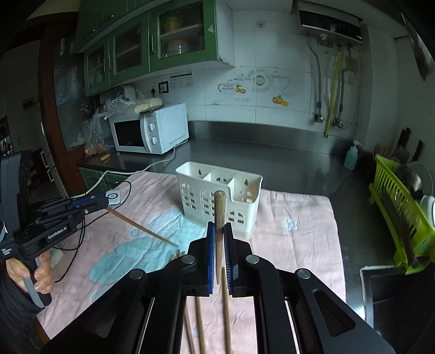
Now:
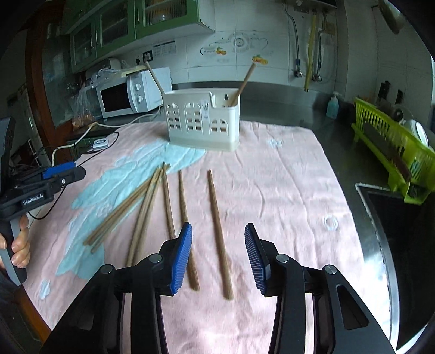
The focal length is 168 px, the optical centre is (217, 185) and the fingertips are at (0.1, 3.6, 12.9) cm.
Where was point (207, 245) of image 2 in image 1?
[217, 344]
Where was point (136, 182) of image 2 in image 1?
[152, 268]
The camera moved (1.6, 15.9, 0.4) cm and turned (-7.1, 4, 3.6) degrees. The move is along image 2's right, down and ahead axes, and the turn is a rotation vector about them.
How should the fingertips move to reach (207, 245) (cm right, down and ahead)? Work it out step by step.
Same point in image 1: (217, 344)
Lens distortion: too large to triangulate
Estimated depth ≈ 21.3 cm
Right of the camera ≈ -1.3 cm
Down from the camera ≈ 8.0 cm
From the fingertips = (right, down, depth) − fingertips = (-1.3, 8.0, 21.3) − (0.1, 3.6, 12.9) = (-1.4, 4.4, 8.4) cm
Would closing now pinch that exact spot? no
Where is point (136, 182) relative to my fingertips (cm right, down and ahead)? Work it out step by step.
Same point in image 1: (152, 268)
Lens distortion: too large to triangulate
Estimated depth ≈ 32.3 cm
Right of the camera ≈ -17.0 cm
Down from the camera ≈ -0.5 cm
From the fingertips = (right, down, depth) − fingertips = (-17.0, -0.5, 32.3) − (0.1, 3.6, 12.9) = (-17.1, -4.1, 19.4) cm
Would closing now pinch that exact spot? no
